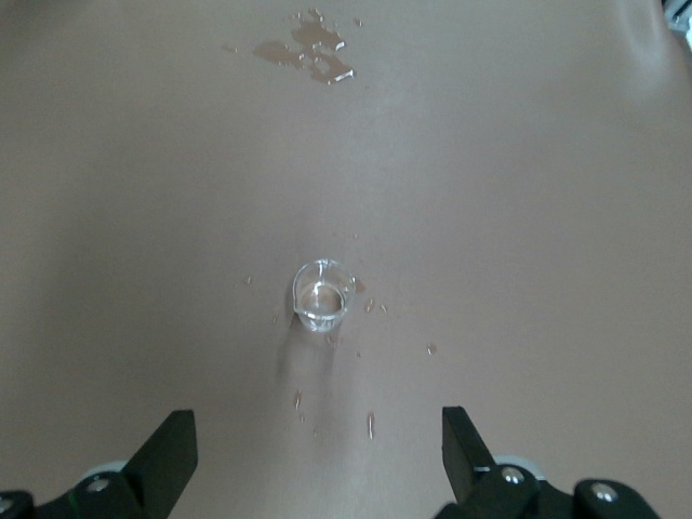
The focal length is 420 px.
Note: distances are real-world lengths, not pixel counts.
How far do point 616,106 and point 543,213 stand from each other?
0.675ft

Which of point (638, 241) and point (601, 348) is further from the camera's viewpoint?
point (638, 241)

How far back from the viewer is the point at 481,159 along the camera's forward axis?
0.48 meters

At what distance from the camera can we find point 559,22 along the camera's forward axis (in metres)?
0.58

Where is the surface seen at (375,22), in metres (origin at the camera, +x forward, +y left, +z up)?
(0.543, -0.036, 0.312)

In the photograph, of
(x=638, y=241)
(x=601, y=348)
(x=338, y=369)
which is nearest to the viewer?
(x=338, y=369)

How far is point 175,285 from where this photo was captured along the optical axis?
1.271ft

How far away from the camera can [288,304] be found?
39.2cm

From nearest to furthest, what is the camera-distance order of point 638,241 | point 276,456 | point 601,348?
point 276,456
point 601,348
point 638,241

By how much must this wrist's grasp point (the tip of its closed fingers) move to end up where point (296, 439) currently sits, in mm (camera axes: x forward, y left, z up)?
(186, 32, -90)

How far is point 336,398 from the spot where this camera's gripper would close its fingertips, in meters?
0.21

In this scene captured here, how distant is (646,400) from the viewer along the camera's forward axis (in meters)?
0.39

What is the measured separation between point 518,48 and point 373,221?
33.6cm

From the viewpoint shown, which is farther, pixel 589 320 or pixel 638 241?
pixel 638 241

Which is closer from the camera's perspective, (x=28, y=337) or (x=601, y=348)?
(x=28, y=337)

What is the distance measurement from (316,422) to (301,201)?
0.21m

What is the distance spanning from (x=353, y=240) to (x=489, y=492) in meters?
0.34

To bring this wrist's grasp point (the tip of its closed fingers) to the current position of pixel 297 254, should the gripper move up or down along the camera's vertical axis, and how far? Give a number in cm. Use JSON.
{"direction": "up", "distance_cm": 6.6}

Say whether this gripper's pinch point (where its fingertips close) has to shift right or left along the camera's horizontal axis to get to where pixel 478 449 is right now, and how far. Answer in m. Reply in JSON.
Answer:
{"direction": "right", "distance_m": 0.048}

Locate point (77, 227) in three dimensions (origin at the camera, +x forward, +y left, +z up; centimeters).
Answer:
(39.9, 26.1, 3.2)

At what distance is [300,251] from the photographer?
1.353ft

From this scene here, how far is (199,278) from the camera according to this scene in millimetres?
392

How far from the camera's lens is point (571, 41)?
566 millimetres

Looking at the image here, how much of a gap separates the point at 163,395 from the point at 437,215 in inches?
12.27

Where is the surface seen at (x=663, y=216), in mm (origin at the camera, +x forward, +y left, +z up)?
(471, -358, 51)

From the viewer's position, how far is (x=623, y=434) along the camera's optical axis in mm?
378

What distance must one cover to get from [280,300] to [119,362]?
5.80 inches
